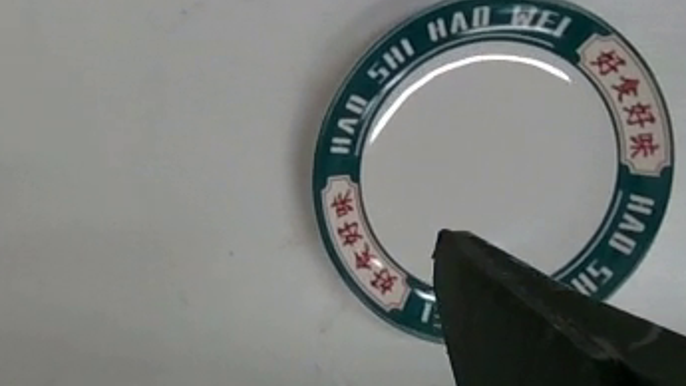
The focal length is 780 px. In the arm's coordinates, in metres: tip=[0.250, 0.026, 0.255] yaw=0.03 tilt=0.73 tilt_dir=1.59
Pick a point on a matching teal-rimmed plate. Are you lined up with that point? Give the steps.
Matching teal-rimmed plate: at (498, 40)
Where the gripper would land, going straight down: (217, 117)
Offset right in the image ≈ 0.138 m
Offset up in the image ≈ 0.037 m
Image right, in the arm's axes = (cos(yaw), sin(yaw)) = (cos(0.03), sin(0.03)) = (1.000, 0.030)
Image up, in the arm's axes = (-sin(yaw), cos(yaw)) = (-0.030, 1.000)
Move = offset right × image right + offset up × image up = 0.138 × (1.000, 0.030) + 0.037 × (-0.030, 1.000) = (0.137, 0.041) m
Target = tip + move = (0.250, 0.026) + (0.137, 0.041) = (0.387, 0.067) m
Length of the move = √(0.137² + 0.041²) = 0.143 m
Lined up (within 0.02 m)? 0.143 ≥ 0.02, so no
